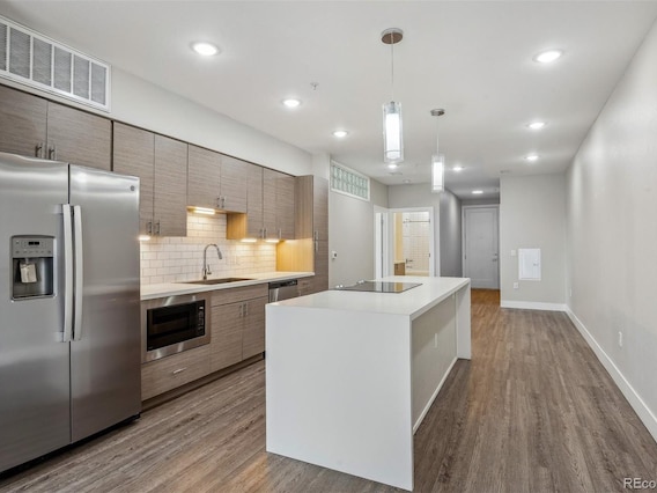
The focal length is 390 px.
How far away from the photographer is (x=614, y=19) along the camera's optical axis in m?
2.37

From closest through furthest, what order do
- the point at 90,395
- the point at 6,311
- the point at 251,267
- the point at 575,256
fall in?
the point at 6,311
the point at 90,395
the point at 251,267
the point at 575,256

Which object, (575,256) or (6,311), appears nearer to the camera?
(6,311)

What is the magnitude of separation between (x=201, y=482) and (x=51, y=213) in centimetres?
170

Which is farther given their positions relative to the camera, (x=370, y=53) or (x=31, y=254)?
(x=370, y=53)

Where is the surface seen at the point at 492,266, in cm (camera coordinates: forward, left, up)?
(1100, -458, -57)

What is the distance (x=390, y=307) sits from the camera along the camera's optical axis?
2209 millimetres

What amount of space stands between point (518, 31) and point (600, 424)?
105 inches

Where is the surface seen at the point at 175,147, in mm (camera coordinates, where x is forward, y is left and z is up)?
(3479, 1355, 875)

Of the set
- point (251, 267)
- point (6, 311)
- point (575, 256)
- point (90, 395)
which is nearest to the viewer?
point (6, 311)

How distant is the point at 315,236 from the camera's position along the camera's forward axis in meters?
5.18

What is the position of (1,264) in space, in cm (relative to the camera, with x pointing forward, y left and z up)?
(204, 169, -9)

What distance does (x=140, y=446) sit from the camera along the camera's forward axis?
7.97ft

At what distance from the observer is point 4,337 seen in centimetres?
204

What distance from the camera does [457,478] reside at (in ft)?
6.76

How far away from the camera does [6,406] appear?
2.04m

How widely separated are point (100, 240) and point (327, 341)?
158cm

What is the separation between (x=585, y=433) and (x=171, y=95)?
13.4 feet

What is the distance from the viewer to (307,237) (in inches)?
203

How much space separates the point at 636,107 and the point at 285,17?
2524mm

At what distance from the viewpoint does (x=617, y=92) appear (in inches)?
131

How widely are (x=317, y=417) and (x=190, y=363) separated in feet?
5.05

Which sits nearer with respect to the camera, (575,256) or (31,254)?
(31,254)
